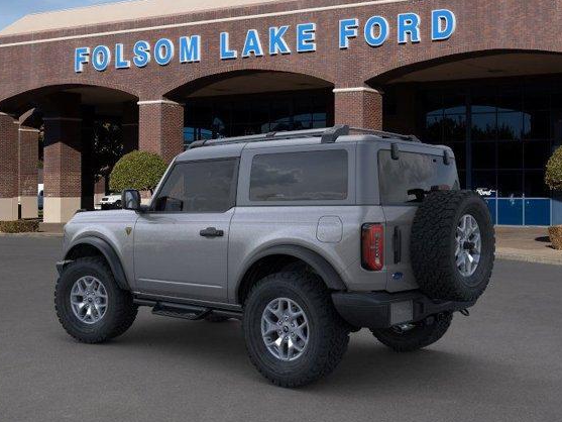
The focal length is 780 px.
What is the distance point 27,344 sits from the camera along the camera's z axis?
8273 millimetres

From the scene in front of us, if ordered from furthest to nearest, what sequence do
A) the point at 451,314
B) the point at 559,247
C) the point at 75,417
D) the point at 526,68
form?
the point at 526,68 → the point at 559,247 → the point at 451,314 → the point at 75,417

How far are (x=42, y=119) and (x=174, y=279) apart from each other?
121ft

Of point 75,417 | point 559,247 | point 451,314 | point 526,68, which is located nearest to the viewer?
point 75,417

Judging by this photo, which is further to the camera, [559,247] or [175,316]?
[559,247]

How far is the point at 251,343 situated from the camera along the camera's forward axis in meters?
6.71

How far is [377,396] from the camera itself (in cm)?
628

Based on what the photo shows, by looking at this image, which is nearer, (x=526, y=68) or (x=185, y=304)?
(x=185, y=304)

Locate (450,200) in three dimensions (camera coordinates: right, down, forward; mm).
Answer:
(1391, -87, 6390)

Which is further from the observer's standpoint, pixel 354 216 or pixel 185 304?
pixel 185 304

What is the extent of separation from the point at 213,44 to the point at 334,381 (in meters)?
25.1

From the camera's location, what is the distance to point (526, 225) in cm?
3267

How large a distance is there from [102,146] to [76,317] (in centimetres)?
4174

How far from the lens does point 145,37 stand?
32184mm

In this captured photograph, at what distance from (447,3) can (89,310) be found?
67.9 ft

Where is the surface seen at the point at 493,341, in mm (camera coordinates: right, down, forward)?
(2319, 1423, 8480)

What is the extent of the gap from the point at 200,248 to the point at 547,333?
4.31 meters

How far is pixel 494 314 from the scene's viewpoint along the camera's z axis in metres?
10.4

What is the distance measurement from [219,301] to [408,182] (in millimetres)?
2060

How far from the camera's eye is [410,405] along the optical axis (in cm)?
600

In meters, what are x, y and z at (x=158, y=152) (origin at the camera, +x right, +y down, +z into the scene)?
(-4.96, -2.36, 31.80)

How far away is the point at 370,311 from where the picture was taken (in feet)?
20.2

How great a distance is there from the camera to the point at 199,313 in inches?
296
